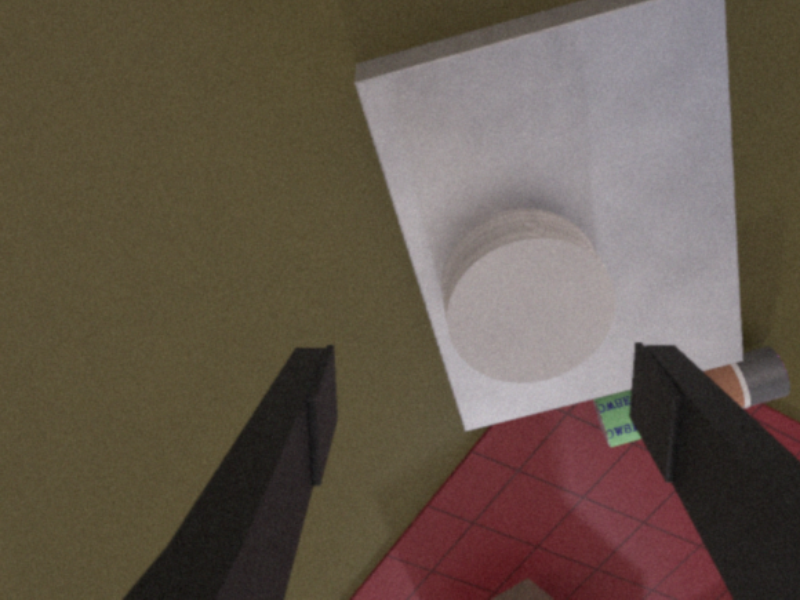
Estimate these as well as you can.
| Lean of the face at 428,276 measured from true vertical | 90° |
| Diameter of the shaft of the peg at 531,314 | 2 in |
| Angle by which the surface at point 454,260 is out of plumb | 1° |
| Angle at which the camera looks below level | 59° |
